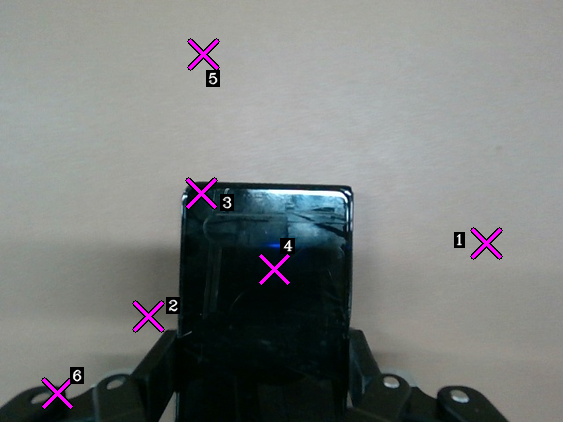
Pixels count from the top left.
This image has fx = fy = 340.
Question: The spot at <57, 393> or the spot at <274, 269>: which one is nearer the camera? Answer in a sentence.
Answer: Looking at the spot at <57, 393> and the spot at <274, 269>, the camera sits closer to the spot at <57, 393>.

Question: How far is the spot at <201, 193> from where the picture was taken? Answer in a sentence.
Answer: The camera is separated from the spot at <201, 193> by 5.4 inches.

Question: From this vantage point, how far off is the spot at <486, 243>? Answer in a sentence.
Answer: Relative to the camera, the spot at <486, 243> sits at a depth of 6.0 inches.

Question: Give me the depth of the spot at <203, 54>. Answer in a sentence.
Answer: Relative to the camera, the spot at <203, 54> sits at a depth of 5.8 inches.

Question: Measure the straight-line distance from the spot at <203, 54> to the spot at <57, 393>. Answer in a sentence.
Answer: The straight-line distance between the spot at <203, 54> and the spot at <57, 393> is 5.4 inches.

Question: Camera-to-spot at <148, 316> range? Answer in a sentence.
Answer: The range from the camera to the spot at <148, 316> is 5.8 inches.

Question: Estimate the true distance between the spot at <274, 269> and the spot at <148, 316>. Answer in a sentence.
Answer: The actual distance between the spot at <274, 269> and the spot at <148, 316> is close to 2.4 inches.

